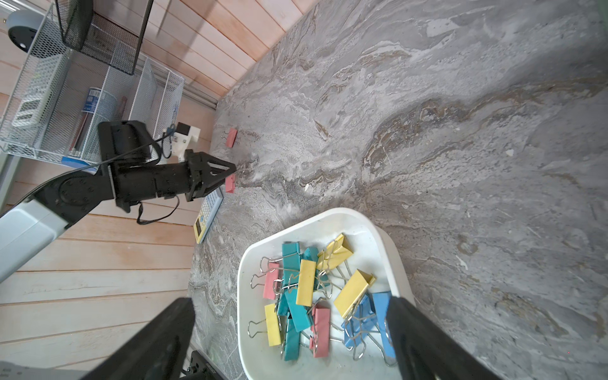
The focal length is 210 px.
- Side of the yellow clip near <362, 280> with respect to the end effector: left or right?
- My answer: right.
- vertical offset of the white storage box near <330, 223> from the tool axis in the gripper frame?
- Go 63 mm down.
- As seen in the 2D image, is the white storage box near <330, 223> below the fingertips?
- No.
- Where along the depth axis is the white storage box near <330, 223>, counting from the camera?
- Somewhere near 256 mm.
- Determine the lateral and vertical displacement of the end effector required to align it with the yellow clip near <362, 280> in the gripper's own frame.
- Move 76 mm right and 103 mm down.
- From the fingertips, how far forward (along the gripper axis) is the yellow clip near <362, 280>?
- 105 mm along the approach axis.
